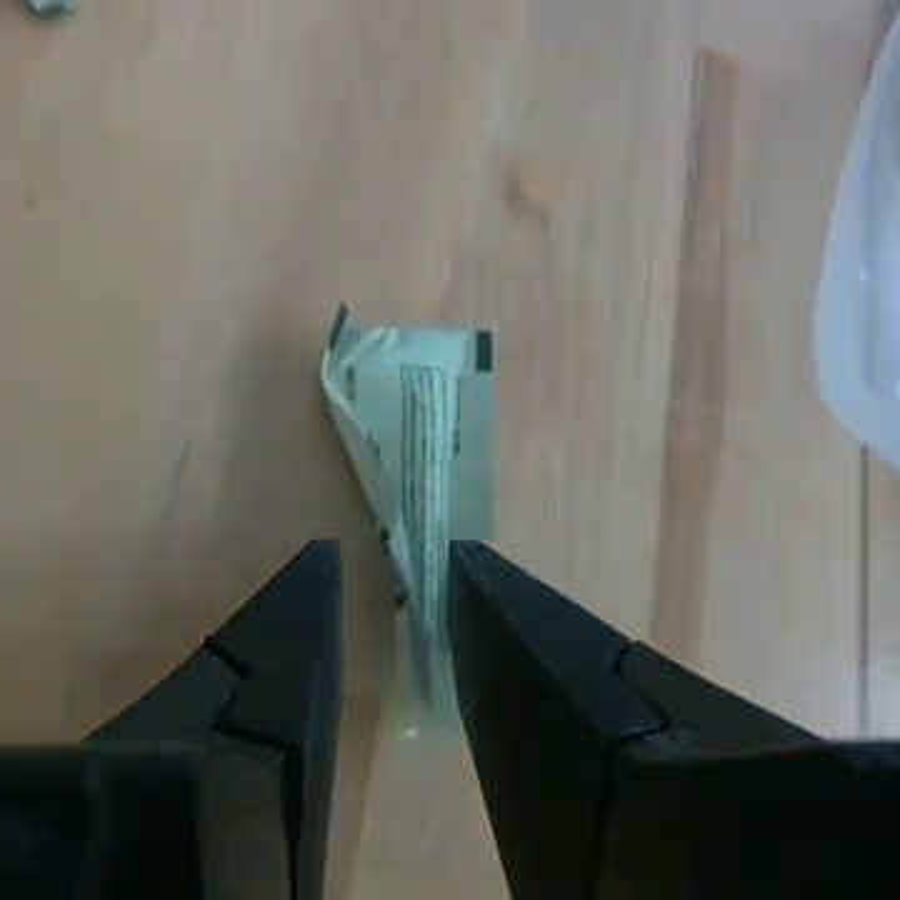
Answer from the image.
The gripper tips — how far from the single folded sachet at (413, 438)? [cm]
2.2 cm
